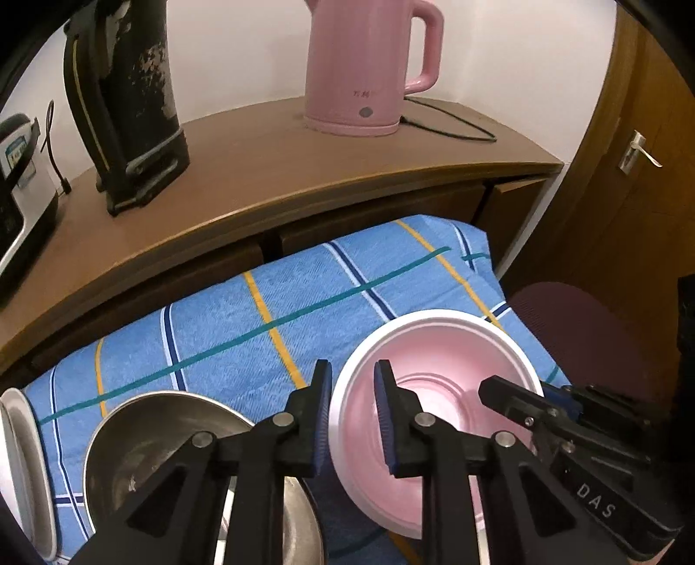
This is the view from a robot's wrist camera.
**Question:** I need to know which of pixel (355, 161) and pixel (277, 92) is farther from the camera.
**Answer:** pixel (277, 92)

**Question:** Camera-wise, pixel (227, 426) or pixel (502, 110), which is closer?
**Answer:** pixel (227, 426)

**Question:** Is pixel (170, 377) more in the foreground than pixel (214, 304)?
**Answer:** Yep

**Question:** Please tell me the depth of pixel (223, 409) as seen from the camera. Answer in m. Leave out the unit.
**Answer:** 0.098

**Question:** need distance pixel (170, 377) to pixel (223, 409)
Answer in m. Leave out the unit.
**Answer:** 0.092

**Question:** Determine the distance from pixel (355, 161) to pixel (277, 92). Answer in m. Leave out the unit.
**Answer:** 0.372

